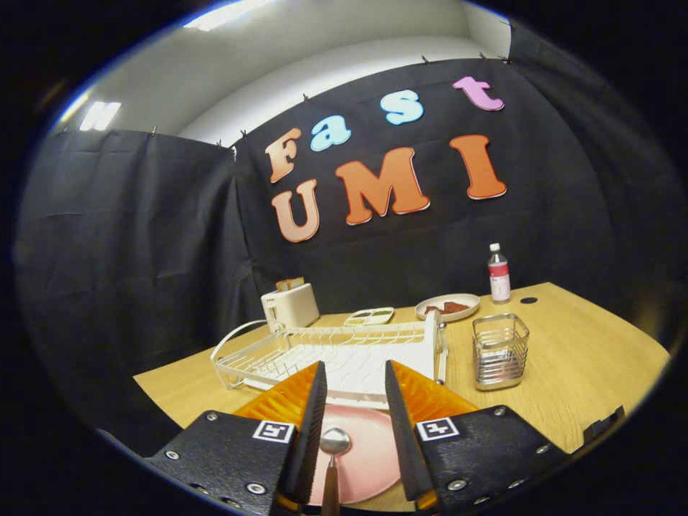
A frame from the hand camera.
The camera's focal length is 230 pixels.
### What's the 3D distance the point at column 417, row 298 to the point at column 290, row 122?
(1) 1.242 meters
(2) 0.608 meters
1

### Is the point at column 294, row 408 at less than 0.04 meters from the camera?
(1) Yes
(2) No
2

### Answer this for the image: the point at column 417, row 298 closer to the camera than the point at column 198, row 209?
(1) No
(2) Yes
2

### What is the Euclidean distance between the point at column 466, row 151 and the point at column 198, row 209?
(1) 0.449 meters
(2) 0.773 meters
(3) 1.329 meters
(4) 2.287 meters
3

